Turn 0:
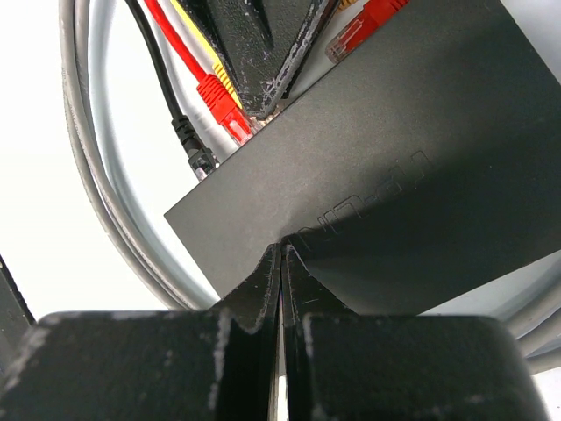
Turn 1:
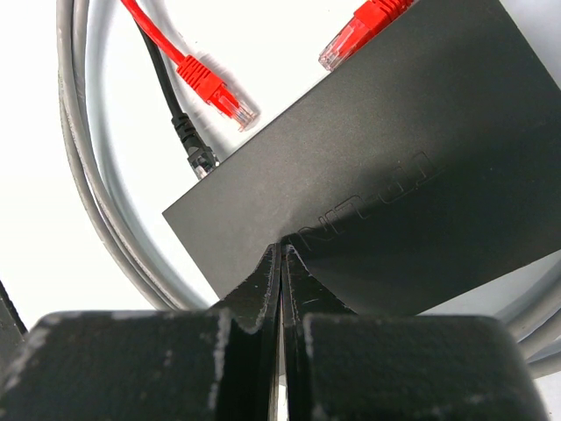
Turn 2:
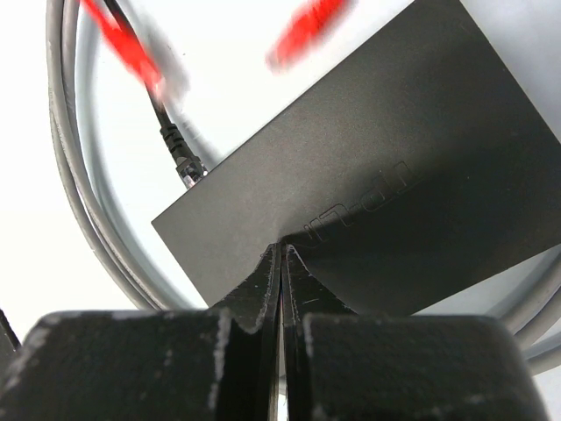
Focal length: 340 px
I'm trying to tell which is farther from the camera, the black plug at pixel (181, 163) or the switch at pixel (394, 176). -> The black plug is farther.
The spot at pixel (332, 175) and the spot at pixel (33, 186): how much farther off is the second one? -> About 86 mm.
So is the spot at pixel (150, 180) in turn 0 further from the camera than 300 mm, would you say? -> nope
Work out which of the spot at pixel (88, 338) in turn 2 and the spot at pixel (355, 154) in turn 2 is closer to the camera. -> That's the spot at pixel (88, 338) in turn 2.
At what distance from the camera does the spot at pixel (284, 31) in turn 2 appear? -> The camera is 153 mm from the spot at pixel (284, 31) in turn 2.
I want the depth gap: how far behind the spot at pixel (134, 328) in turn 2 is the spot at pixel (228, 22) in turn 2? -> Estimated 126 mm.
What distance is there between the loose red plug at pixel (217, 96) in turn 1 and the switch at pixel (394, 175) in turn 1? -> It comes to 88 mm.
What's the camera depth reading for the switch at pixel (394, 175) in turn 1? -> Close to 124 mm.
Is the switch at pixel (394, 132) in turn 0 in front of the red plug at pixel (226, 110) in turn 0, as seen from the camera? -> yep
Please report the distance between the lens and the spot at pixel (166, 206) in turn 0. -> Roughly 197 mm from the viewpoint.
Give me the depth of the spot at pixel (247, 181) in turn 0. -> I'd say 149 mm.
